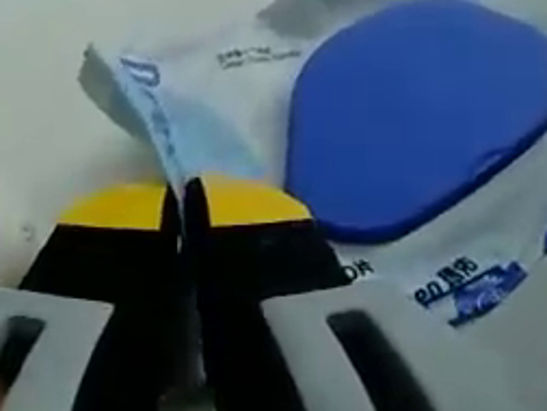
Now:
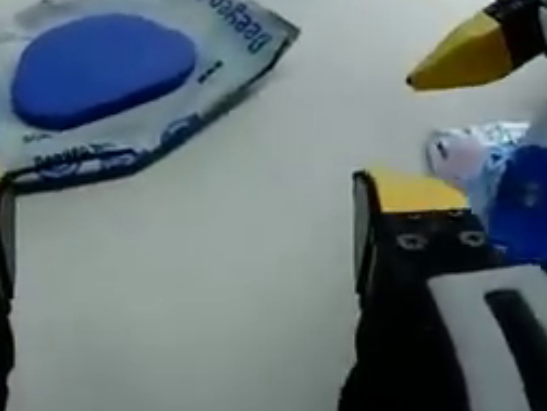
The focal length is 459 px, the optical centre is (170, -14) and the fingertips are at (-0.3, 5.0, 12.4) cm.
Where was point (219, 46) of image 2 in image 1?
out of view
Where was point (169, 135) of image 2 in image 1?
out of view
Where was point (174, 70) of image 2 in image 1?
[541, 107]
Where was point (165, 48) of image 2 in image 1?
[519, 63]
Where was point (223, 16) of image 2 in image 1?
out of view
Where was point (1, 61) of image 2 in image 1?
[253, 102]
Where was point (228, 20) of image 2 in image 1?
out of view
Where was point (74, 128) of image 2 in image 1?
[404, 238]
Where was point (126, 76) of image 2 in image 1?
[473, 127]
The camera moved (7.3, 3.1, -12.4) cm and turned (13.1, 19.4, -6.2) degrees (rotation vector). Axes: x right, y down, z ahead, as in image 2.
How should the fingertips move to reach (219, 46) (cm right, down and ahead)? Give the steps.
Match in image 1: out of view, so can't triangulate
Depth by eye ≈ 28.1 cm
Right of the camera = (x − centre x) × depth / focal length = (219 − 170) × 28.1 / 459 = 3.0 cm
Down from the camera = (y − centre y) × depth / focal length = (46 − (-14)) × 28.1 / 459 = 3.7 cm
From the fingertips = (right, down, depth) − fingertips = (3.0, 3.7, 28.1) − (-0.3, 5.0, 12.4) = (3.3, -1.3, 15.7) cm
Is that point where the fingertips would close? no
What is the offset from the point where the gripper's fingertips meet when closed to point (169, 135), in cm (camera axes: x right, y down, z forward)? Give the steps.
Match in image 1: out of view, so can't triangulate
Depth by eye ≈ 22.2 cm
Right of the camera ≈ 0.0 cm
Down from the camera ≈ 7.5 cm
From the fingertips = (right, down, depth) − fingertips = (0.0, 7.5, 22.2) − (-0.3, 5.0, 12.4) = (0.3, 2.5, 9.8) cm
Is that point where the fingertips would close? no
